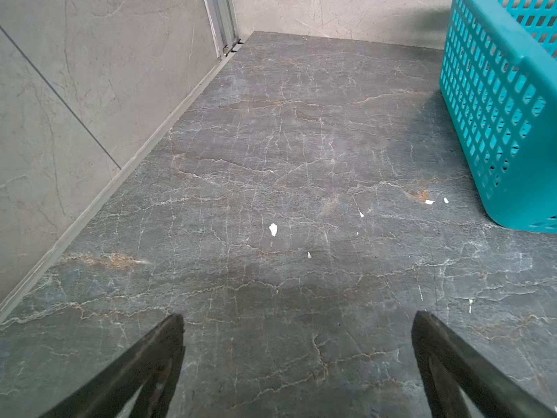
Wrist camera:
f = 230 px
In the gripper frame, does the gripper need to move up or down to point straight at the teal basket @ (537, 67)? The gripper should go up.
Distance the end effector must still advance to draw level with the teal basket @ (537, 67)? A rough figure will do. 6 centimeters from the fingertips.
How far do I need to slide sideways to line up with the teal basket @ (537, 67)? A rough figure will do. Around 11 centimeters right.
